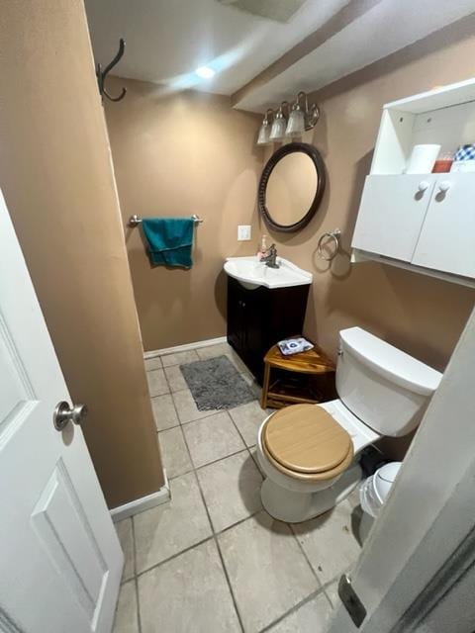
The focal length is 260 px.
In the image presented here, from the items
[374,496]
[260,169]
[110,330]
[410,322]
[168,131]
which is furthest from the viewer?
[260,169]

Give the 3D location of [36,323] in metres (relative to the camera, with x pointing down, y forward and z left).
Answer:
(0.02, 0.56, 0.44)

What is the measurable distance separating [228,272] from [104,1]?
146cm

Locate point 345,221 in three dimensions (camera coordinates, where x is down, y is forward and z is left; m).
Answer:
(-0.56, 1.52, -0.64)

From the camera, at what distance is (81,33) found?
0.59m

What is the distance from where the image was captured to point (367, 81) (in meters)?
1.29

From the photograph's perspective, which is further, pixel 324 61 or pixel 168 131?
pixel 168 131

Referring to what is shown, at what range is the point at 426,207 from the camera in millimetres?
950

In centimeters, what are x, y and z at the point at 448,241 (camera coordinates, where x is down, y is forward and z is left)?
(-26, 90, -74)

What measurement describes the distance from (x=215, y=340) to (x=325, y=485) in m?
1.77

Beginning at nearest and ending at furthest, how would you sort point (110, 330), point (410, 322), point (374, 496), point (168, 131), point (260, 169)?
point (110, 330), point (374, 496), point (410, 322), point (168, 131), point (260, 169)

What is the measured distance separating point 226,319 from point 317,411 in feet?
4.93

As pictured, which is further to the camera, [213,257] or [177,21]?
[213,257]

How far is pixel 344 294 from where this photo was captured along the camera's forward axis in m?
1.58

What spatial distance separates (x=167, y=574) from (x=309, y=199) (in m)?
2.12

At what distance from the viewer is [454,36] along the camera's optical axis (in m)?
0.97

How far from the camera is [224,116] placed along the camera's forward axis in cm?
194

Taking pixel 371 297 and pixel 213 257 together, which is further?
pixel 213 257

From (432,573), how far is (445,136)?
1.39 meters

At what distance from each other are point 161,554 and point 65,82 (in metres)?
1.66

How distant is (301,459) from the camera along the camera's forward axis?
41.8 inches

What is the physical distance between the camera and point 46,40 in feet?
1.84

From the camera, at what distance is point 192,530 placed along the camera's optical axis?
3.91 feet
